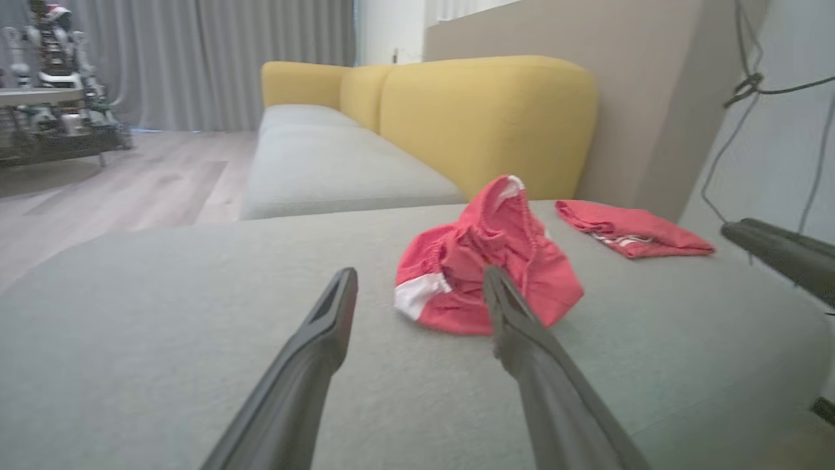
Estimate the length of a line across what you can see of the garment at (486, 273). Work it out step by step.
Real span ≈ 15.5 cm
Edges: (412, 318), (547, 237)
Span in pixels = √((547 − 412)² + (318 − 237)²) = 157 px
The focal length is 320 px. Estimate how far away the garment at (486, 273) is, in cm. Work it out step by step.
Depth = focal length × real span ÷ span in pixels = 320 × 15.5 ÷ 157 = 31.6 cm
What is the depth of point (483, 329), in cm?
30.4
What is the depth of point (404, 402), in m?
0.25
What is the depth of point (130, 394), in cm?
22.5
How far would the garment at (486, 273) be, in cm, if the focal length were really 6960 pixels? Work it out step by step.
Depth = focal length × real span ÷ span in pixels = 6960 × 15.5 ÷ 157 = 687.1 cm
